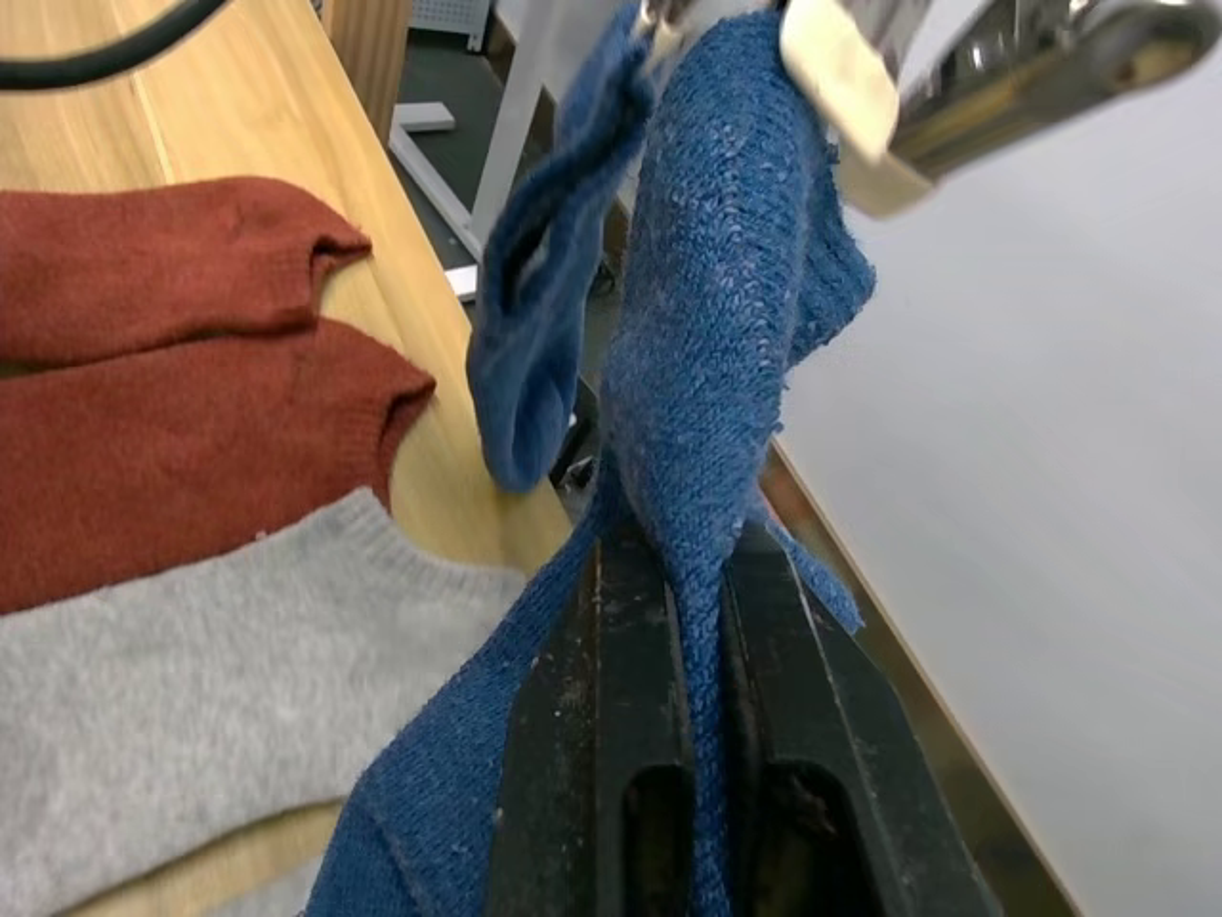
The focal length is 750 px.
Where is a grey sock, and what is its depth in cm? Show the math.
Pixel: (193, 702)
Opposite edges: (196, 565), (284, 809)
Size in the image = √((284 - 196)² + (809 - 565)²) = 259 px
Real size ≈ 7.4 cm
Distance = focal length × real size / size in the image = 750 × 7.4 / 259 = 21.4 cm
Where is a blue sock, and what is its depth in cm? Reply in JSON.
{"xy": [545, 243], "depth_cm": 17.5}
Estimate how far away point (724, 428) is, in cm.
7.5
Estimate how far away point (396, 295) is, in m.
0.32
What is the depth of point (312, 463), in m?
0.25
